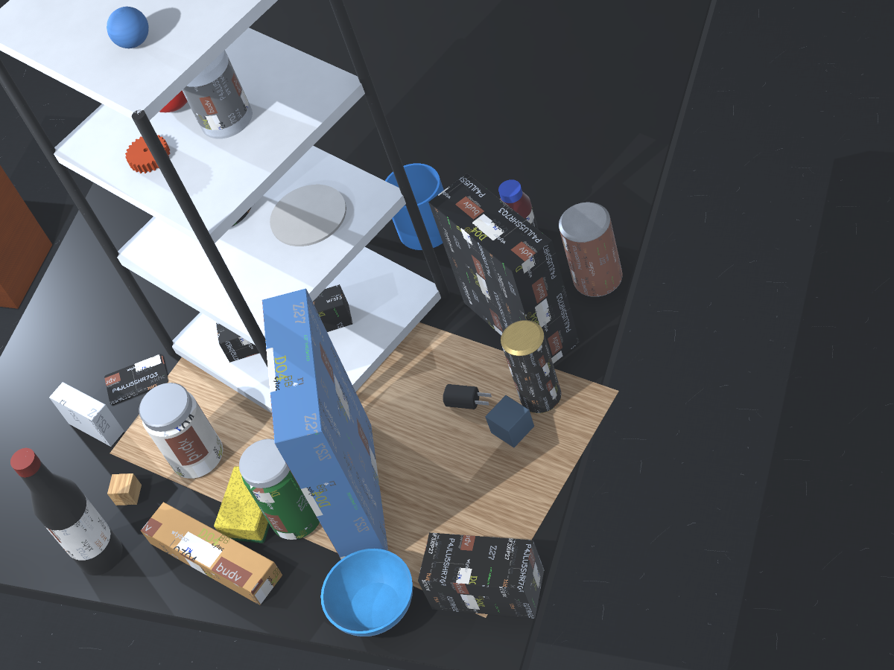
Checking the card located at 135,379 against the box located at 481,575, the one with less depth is the box.
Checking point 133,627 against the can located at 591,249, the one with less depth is the can located at 591,249.
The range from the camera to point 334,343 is 212 centimetres.
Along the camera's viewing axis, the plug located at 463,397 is 201 centimetres out.
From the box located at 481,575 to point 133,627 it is 138 centimetres.
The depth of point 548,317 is 198 centimetres.
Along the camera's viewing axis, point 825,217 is 321 centimetres out.
